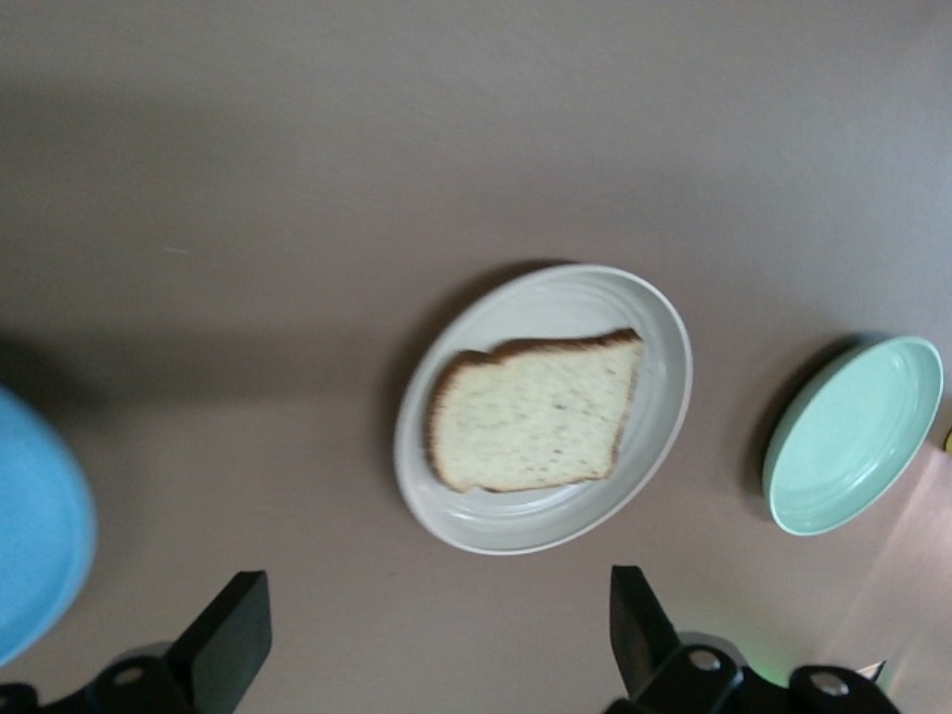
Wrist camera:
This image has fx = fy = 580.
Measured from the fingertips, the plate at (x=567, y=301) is 8 inches away.
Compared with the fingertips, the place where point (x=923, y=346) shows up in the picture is higher.
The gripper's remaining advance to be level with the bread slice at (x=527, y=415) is 8 inches.
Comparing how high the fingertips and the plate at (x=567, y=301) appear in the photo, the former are lower.
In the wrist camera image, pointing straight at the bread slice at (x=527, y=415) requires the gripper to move up.
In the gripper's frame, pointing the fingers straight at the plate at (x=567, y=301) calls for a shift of 2 inches right and 3 inches up.
